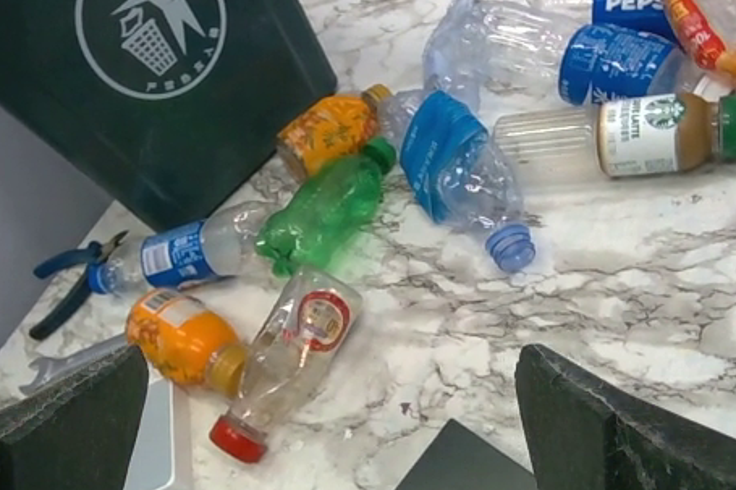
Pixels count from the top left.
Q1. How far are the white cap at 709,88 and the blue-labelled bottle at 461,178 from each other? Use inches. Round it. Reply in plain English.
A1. Just about 7in.

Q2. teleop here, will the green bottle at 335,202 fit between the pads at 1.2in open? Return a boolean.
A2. False

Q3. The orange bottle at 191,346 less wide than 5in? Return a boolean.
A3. True

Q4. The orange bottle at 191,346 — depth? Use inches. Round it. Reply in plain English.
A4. Maybe 20in.

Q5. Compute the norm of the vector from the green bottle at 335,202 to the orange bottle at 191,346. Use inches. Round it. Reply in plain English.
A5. approx 6in

